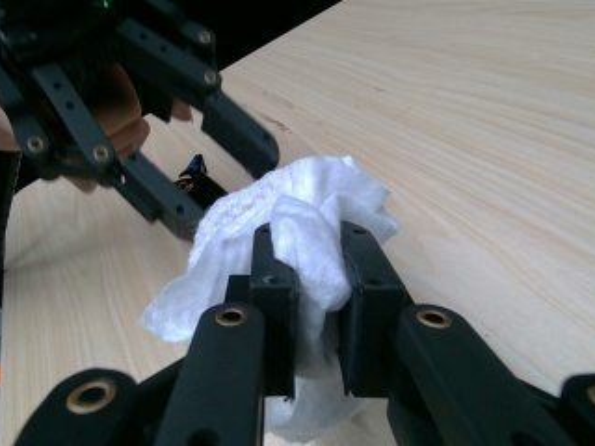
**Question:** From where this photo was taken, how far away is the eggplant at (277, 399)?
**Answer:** Not visible.

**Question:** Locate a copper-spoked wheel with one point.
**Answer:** No copper-spoked wheel in this image.

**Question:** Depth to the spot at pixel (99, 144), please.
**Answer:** 14.5 cm.

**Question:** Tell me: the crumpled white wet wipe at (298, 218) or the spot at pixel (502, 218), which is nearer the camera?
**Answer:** The crumpled white wet wipe at (298, 218).

